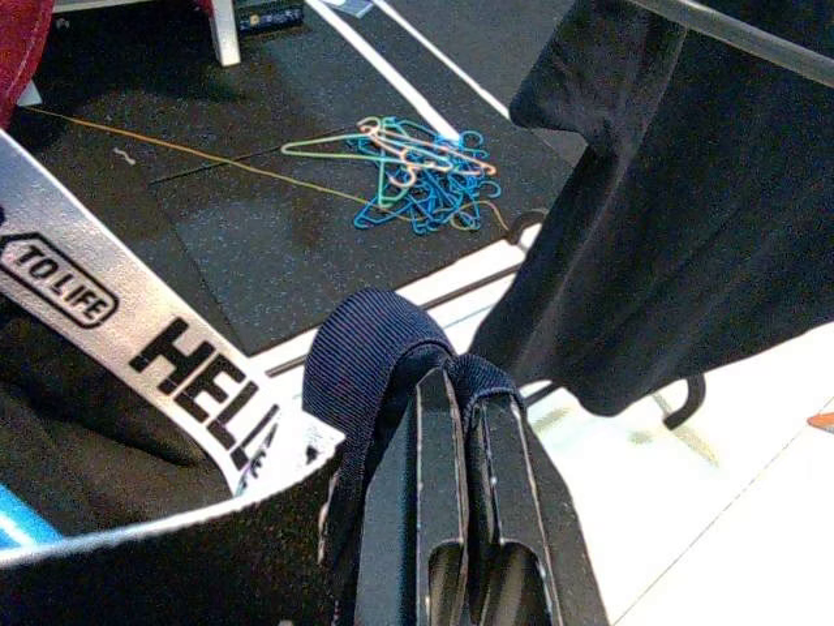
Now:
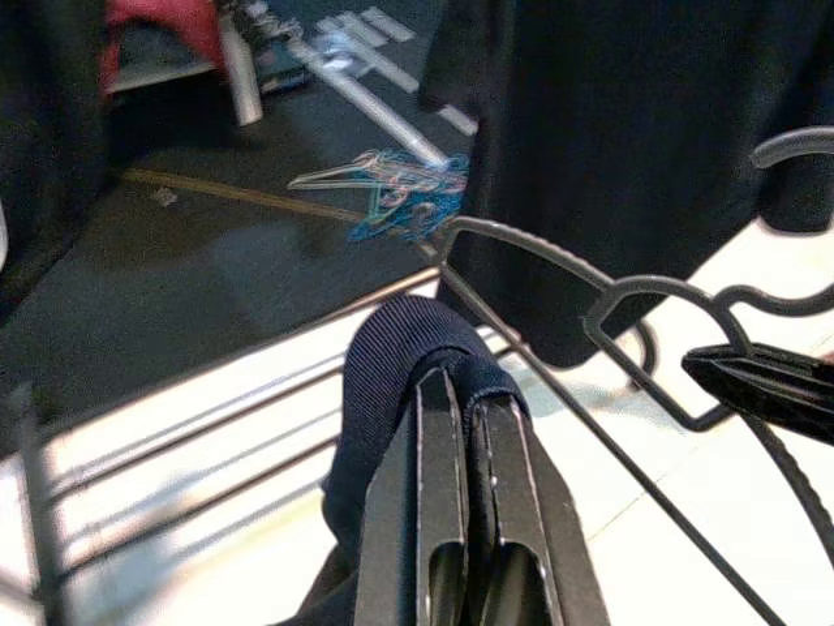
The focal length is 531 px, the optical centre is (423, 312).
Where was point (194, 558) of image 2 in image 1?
out of view
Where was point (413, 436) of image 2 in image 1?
on the gripper
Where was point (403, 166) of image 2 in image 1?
[412, 137]
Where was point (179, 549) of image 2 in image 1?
out of view
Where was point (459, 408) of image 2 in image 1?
on the gripper
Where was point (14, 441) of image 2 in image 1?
out of view
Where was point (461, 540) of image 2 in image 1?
on the gripper
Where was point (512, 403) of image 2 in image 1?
on the gripper
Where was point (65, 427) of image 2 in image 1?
out of view
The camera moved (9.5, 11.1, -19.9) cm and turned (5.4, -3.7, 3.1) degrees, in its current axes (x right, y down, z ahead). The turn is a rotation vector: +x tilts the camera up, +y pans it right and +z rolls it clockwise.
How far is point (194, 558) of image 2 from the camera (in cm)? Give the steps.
Same point in image 1: out of view, so can't triangulate
Estimated depth ≈ 79.5 cm
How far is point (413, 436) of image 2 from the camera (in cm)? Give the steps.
Same point in image 1: it moves with the camera, so can't triangulate
Estimated depth ≈ 8.0 cm
